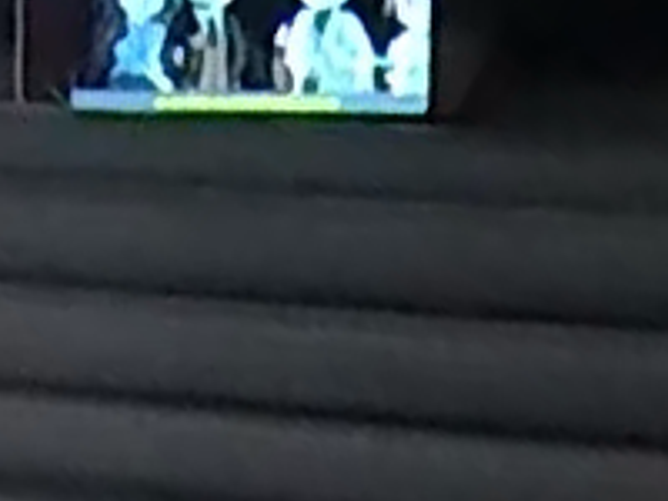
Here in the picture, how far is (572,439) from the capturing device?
0.608 meters

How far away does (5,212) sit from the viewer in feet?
2.010

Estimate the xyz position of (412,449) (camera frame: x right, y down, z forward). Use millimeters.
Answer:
(25, 65, 618)

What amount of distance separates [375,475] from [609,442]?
0.076m

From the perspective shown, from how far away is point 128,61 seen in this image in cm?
65.3

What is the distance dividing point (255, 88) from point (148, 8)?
1.84 inches

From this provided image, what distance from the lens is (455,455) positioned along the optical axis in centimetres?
61.7

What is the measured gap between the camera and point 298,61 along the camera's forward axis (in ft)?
2.120

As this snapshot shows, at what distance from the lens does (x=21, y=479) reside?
25.14 inches

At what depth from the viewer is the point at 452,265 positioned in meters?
0.598

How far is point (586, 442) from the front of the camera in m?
0.608

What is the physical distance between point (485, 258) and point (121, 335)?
0.122 meters

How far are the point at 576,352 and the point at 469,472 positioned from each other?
0.054 meters

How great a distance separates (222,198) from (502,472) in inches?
4.99

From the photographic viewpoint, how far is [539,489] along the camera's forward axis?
0.615 m

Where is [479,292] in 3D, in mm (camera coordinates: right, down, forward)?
(46, 13, 599)

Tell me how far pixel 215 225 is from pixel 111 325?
49 millimetres

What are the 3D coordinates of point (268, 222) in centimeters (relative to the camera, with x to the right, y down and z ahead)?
(-2.1, -0.9, 60.6)
